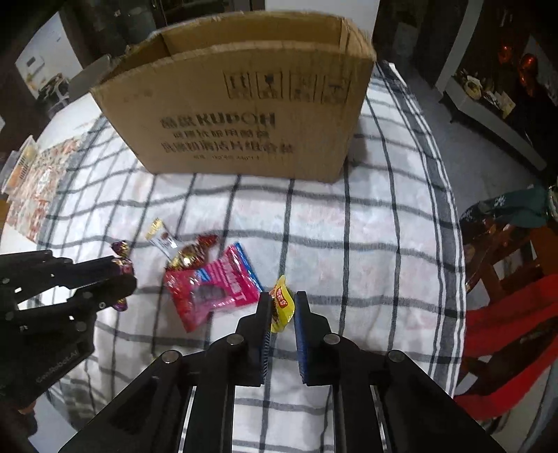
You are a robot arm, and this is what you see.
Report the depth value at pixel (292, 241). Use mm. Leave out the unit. 206
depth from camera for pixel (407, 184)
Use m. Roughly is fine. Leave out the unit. 0.23
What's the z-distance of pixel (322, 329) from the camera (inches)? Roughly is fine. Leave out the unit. 3
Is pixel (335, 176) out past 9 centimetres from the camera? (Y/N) Y.
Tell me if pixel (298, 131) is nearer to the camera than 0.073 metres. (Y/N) N.
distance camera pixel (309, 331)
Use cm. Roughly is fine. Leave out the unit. 9
